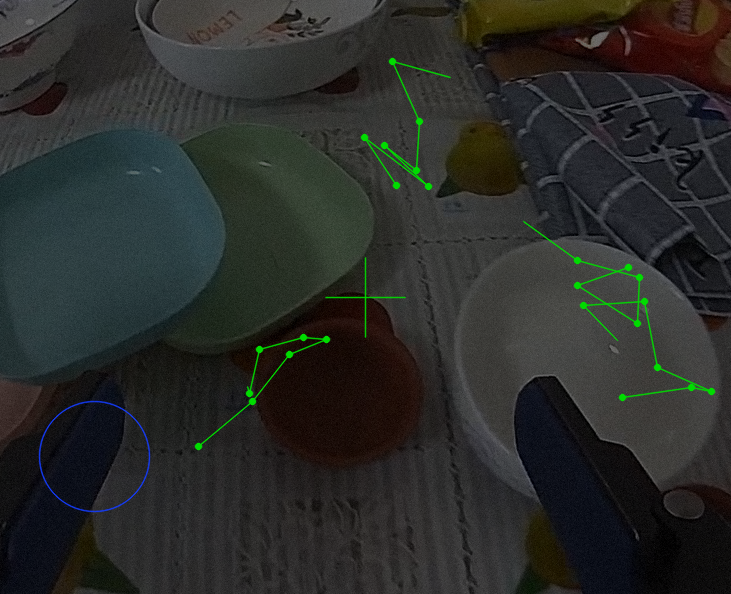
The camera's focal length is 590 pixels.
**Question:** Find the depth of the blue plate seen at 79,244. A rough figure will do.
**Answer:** 11 in

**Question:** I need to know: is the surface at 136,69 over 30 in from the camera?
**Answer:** no

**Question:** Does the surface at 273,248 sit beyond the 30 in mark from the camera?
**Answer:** no

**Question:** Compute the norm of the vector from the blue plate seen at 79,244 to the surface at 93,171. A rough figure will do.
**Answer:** 2 in

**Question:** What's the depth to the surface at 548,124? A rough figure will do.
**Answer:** 13 in

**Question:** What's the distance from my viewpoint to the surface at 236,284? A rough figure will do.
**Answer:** 12 in

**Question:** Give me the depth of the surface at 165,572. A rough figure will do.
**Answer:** 9 in

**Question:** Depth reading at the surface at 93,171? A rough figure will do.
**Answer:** 12 in

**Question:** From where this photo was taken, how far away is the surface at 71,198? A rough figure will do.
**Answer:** 12 in

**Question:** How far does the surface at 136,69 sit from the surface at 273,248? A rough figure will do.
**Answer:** 9 in

